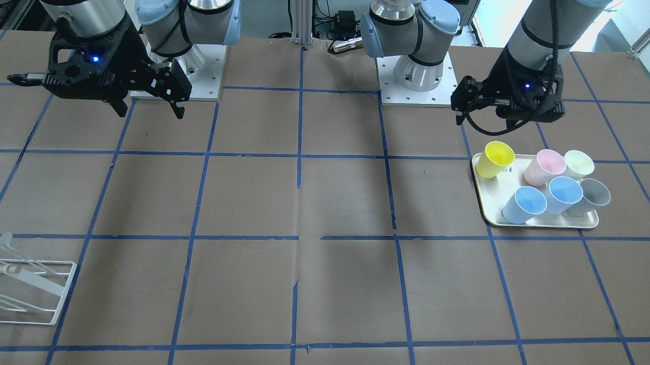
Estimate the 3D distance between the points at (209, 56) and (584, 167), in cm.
112.4
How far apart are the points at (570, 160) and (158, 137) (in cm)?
110.9
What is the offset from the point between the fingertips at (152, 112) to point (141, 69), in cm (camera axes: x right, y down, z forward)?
3.2, -3.8, -9.3
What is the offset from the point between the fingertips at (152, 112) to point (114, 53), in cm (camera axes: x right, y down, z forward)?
2.4, -4.1, -14.0
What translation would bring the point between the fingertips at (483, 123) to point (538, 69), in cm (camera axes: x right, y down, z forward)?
-0.1, -4.3, -17.0
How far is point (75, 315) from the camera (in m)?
0.742
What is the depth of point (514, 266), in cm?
83.8
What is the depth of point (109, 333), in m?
0.723
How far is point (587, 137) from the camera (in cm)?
104.7
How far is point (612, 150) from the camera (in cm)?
102.6
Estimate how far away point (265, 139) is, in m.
0.992
